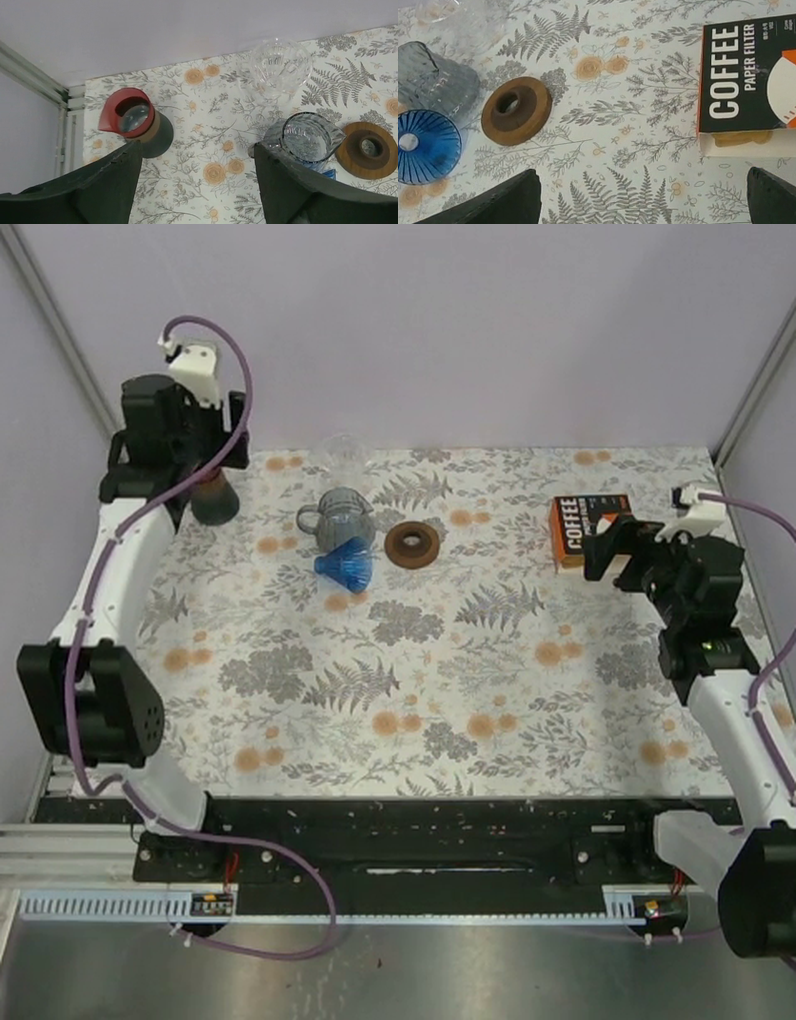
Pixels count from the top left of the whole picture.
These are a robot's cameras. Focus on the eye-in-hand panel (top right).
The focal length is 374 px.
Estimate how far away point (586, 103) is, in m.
0.476
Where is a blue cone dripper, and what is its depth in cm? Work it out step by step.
Position in the image: (419, 145)
Opposite edges: (418, 110), (418, 184)
Apparent size = 184 - 110 = 74 px
True size ≈ 9.3 cm
Distance = focal length * true size / apparent size = 374 * 9.3 / 74 = 47.0 cm
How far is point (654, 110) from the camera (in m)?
0.441
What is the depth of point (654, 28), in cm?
50.1
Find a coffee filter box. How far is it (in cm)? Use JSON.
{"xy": [771, 85], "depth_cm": 34.8}
